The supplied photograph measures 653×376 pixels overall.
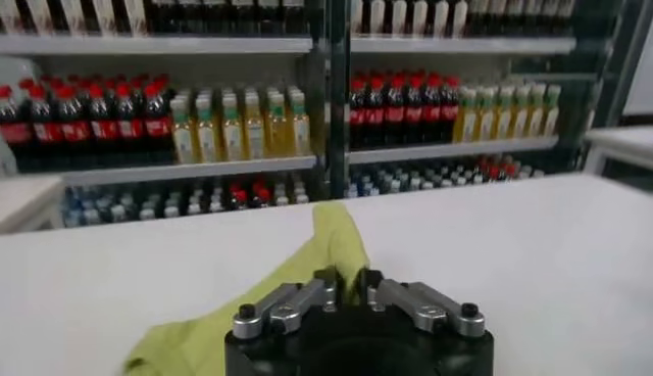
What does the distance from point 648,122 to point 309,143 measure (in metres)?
2.44

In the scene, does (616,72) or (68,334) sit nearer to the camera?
(68,334)

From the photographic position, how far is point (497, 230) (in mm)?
533

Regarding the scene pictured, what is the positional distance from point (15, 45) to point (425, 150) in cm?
120.0

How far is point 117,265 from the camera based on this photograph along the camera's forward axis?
44.4cm

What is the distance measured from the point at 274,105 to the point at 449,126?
2.066 ft

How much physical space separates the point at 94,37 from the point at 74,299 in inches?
30.59

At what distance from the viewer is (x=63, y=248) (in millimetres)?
479

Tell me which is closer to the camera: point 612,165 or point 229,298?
point 229,298

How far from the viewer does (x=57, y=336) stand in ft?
1.10

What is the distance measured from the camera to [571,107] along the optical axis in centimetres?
125.0

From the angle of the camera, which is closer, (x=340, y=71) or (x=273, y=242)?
(x=273, y=242)

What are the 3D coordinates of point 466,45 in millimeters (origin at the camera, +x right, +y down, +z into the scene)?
(461, -485, 1100)

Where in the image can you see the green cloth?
(332, 240)

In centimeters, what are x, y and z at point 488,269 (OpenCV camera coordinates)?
(21.3, 10.0, 44.2)

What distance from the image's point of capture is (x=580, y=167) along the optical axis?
1.26 meters

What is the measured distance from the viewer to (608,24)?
1.11 metres

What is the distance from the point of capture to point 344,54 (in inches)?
36.40
